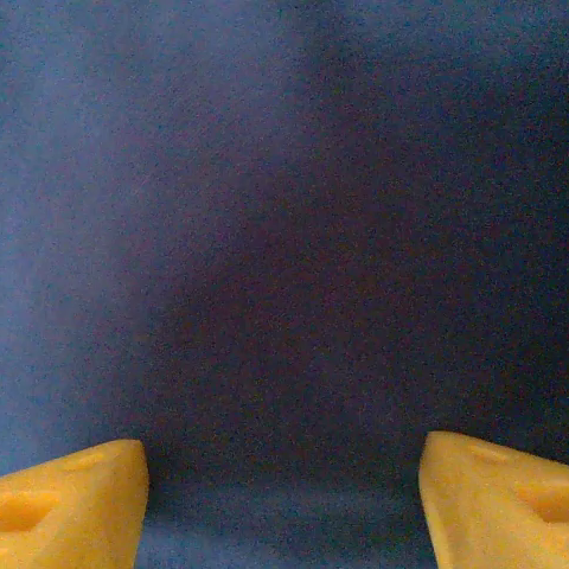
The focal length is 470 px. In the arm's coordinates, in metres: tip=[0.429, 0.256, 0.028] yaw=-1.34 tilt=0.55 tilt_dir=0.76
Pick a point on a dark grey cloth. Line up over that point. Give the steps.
Dark grey cloth: pixel (270, 242)
Going straight down, the gripper lands at: (288, 455)
Error right in the picture ≈ -0.001 m
Error up in the picture ≈ 0.043 m
Picture right, in the arm's axes = (cos(yaw), sin(yaw)) = (cos(-1.34), sin(-1.34)) = (0.229, -0.973)
Picture up, in the arm's axes = (-sin(yaw), cos(yaw)) = (0.973, 0.229)
Move = error right × picture right + error up × picture up = -0.001 × (0.229, -0.973) + 0.043 × (0.973, 0.229) = (0.042, 0.011) m
Target = tip + move = (0.429, 0.256) + (0.042, 0.011) = (0.471, 0.267) m
Distance to move = √(0.042² + 0.011²) = 0.043 m
Lined up before the move (within 0.02 m)? 0.043 ≥ 0.02, so no
